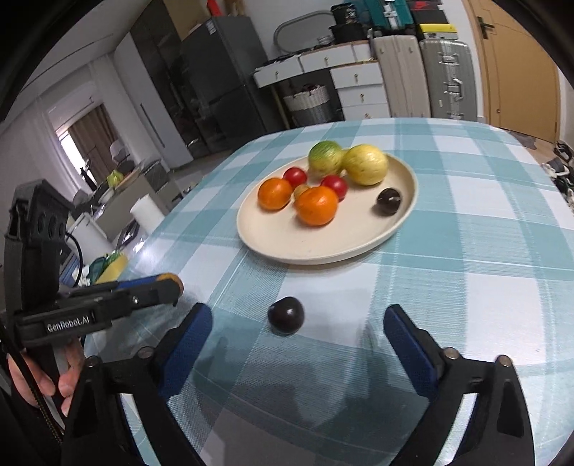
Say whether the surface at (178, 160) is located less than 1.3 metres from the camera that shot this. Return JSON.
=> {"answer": false}
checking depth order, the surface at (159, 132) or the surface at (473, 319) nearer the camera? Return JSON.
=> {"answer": "surface at (473, 319)"}
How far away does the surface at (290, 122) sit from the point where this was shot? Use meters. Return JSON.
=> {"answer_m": 1.77}
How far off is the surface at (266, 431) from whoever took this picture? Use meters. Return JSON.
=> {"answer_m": 0.11}
